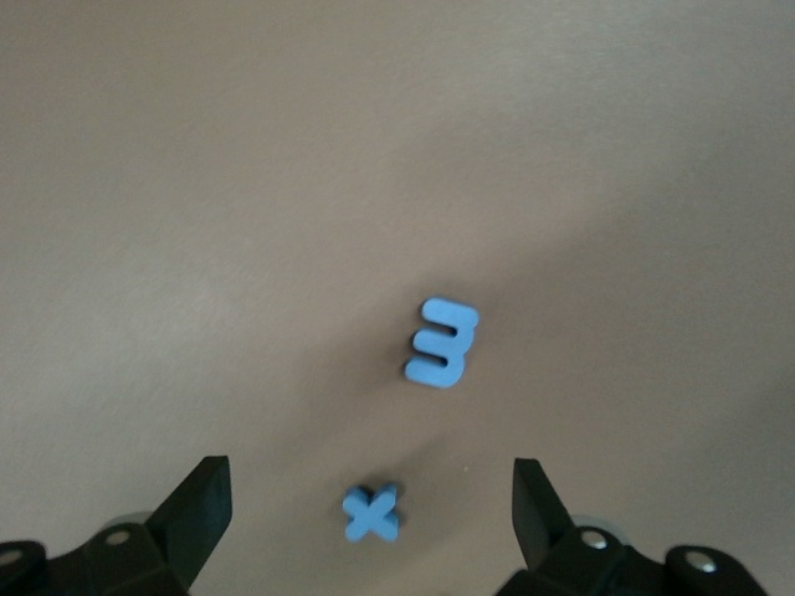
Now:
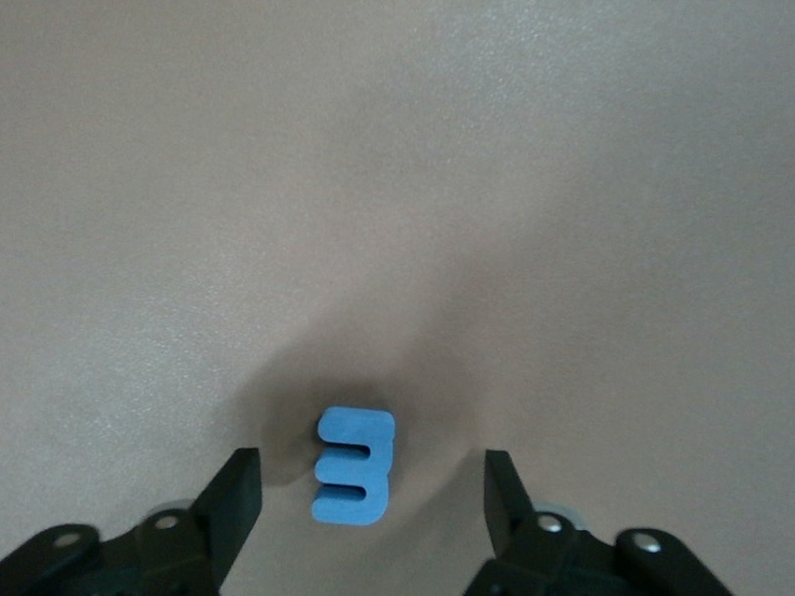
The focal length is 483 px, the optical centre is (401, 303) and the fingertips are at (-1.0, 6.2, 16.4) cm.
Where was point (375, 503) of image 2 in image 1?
[453, 371]
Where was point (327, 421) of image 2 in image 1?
[429, 305]
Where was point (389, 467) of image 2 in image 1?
[468, 347]
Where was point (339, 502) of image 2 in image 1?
[426, 367]
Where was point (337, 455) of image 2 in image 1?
[431, 331]
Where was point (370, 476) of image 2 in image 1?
[453, 351]
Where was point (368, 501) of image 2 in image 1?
[448, 369]
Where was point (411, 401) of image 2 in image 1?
[491, 304]
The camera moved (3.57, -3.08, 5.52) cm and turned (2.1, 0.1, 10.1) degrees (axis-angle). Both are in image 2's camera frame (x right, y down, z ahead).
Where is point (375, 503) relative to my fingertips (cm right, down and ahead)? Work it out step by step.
Match in image 1: (453, 371)
Lens distortion: small
Corrected for the turn = (453, 371) rotated by (-2.1, -0.1, -10.1) degrees = (465, 379)
Disparity in y = 379 − 503 = -124 px
Pixels from centre = 379 − 303 = 76 px
Depth = (focal length × move down − pixels from centre × move ahead) ÷ disparity = (483 × (-3.08) − 76 × 5.52) ÷ (-124) = (-1487.64 − 419.52) ÷ (-124) = -1907.16 ÷ (-124) = 15.4 cm
Right of the camera = (x − centre x) × depth ÷ focal length = (375 − 401) × 15.4 ÷ 483 = -0.8 cm
Down from the camera = (y − centre y) × depth ÷ focal length = (503 − 303) × 15.4 ÷ 483 = 6.4 cm
Offset = (right, down, depth) − fingertips = (-0.8, 6.4, 15.4) − (-1.0, 6.2, 16.4) = (0.2, 0.2, -1.0) cm
Would closing now pinch that exact spot? yes
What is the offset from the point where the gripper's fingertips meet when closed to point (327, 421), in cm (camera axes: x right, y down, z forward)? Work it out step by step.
Match in image 1: (429, 305)
Lens distortion: small
Corrected for the turn = (429, 305) rotated by (-2.1, -0.1, -10.1) degrees = (430, 318)
Disparity in x = 430 − 327 = 103 px
Pixels from centre = 430 − 401 = 29 px
Depth = (focal length × move right − pixels from centre × move ahead) ÷ disparity = (483 × 3.57 − 29 × 5.52) ÷ 103 = (1724.31 − 160.08) ÷ 103 = 1564.23 ÷ 103 = 15.2 cm
Right of the camera = (x − centre x) × depth ÷ focal length = (327 − 401) × 15.2 ÷ 483 = -2.3 cm
Down from the camera = (y − centre y) × depth ÷ focal length = (421 − 303) × 15.2 ÷ 483 = 3.7 cm
Offset = (right, down, depth) − fingertips = (-2.3, 3.7, 15.2) − (-1.0, 6.2, 16.4) = (-1.3, -2.5, -1.2) cm
Would closing now pinch that exact spot? no
